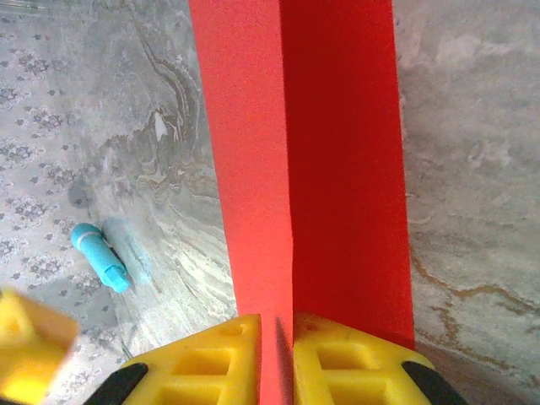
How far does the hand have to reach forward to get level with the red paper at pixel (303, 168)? 2.1 cm
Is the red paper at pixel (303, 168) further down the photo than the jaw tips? No
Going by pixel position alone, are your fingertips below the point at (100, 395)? No
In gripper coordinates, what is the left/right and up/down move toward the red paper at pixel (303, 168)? Right by 0.8 cm / up by 4.0 cm
